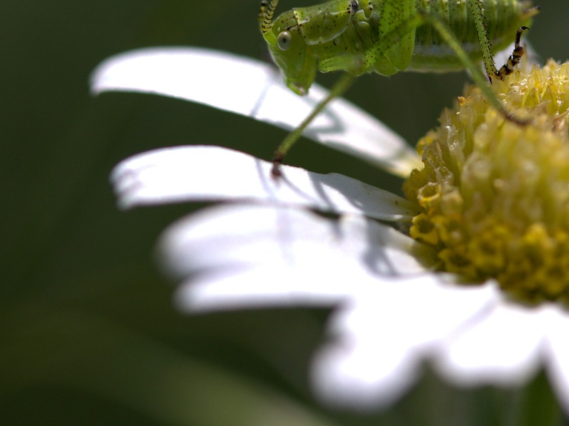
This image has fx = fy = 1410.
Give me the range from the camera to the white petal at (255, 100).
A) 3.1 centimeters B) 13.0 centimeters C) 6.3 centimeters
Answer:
C
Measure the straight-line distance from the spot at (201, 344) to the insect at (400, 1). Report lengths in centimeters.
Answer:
2.8 centimeters.
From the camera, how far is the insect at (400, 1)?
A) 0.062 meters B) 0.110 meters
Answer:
A
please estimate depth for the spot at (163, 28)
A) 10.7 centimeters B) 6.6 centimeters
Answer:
B
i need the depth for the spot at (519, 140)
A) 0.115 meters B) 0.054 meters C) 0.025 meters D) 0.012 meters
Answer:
B
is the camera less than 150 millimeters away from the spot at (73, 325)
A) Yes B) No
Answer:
A
